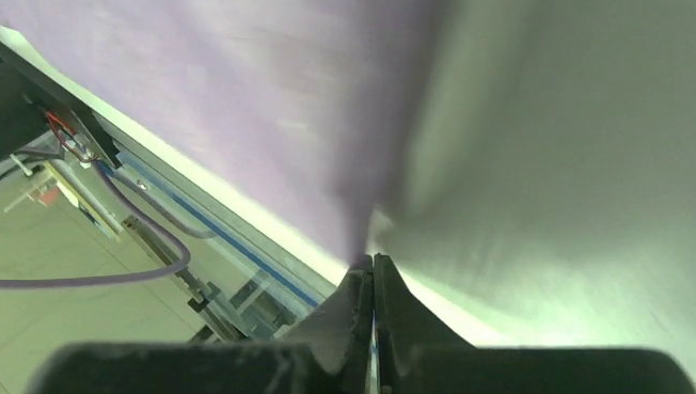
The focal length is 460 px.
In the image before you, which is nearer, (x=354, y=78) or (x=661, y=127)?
(x=661, y=127)

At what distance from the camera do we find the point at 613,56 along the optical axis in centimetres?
6.8

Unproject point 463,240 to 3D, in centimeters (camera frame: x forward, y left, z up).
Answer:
(12.6, -3.3, -1.2)

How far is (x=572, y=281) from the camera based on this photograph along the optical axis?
107mm

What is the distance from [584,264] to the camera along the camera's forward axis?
0.330 ft

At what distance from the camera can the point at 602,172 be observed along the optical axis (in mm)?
82

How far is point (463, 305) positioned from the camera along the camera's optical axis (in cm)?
15.1

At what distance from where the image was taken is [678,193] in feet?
0.24

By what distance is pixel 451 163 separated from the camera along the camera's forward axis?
4.28 inches

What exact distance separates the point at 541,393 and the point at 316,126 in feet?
0.39

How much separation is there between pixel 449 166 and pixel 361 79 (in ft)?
0.10

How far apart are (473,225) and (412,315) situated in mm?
39

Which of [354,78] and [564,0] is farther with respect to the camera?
[354,78]

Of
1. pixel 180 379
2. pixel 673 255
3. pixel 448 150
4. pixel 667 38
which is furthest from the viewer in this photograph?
pixel 448 150

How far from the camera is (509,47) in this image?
0.08 meters

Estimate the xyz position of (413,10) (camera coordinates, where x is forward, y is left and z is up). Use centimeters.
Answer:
(8.8, -1.3, 3.6)

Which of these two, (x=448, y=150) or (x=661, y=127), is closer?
(x=661, y=127)

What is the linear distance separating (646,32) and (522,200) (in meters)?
0.04

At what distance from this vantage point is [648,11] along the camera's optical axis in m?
0.06

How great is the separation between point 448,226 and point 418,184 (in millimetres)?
15

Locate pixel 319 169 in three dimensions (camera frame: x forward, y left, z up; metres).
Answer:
(0.158, 0.009, 0.009)

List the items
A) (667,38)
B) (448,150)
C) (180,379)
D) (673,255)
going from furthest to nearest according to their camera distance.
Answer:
(448,150), (673,255), (667,38), (180,379)

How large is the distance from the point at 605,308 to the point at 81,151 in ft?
1.30
